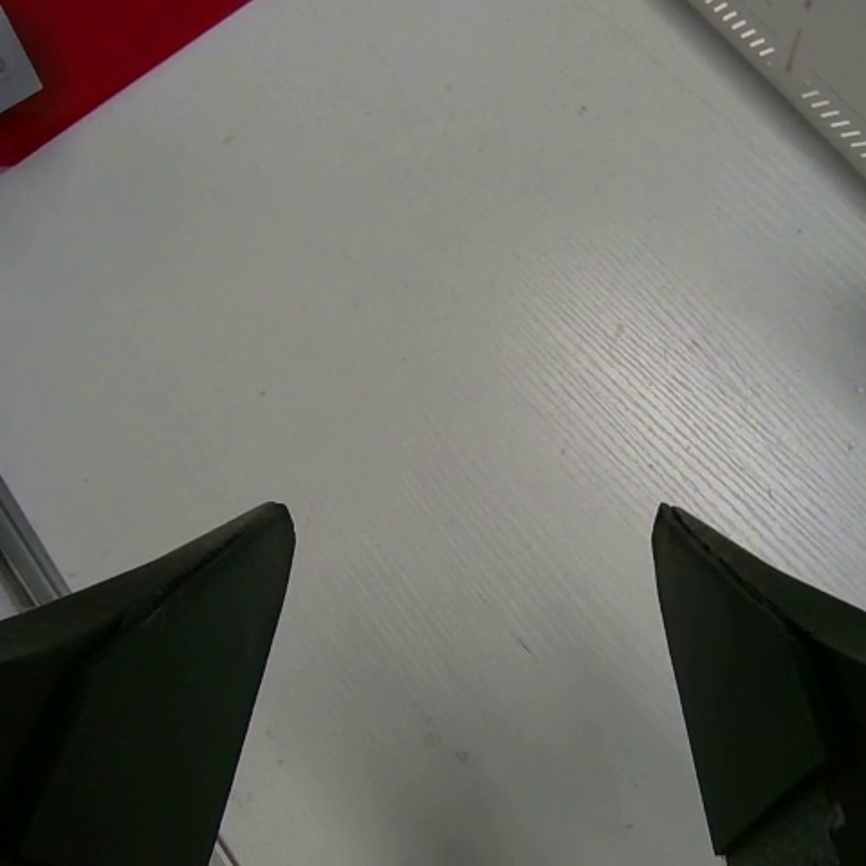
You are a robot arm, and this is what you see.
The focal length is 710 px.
Q1. To grab the red folder at pixel (x=91, y=46), do I steer left or right?
A: right B: left
A1. B

Q2. Is the gripper going to be short of the red folder at pixel (x=91, y=46) even after moving 70 cm in the direction it points?
A: No B: Yes
A2. A

